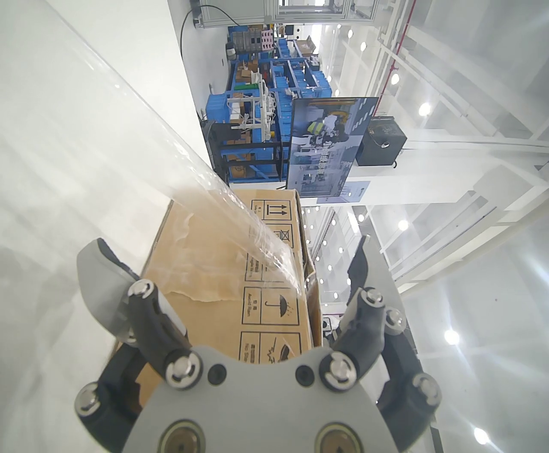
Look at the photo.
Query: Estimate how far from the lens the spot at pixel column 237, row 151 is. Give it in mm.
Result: 2696 mm from the camera.
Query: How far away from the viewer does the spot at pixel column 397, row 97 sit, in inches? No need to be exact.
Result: The depth is 167 in.
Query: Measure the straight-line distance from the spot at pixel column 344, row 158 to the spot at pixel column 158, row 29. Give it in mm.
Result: I'd say 2602 mm.
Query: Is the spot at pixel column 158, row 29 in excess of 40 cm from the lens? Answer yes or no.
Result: no
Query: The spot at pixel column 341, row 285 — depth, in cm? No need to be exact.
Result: About 597 cm from the camera.
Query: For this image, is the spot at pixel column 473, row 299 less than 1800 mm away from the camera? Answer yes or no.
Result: no
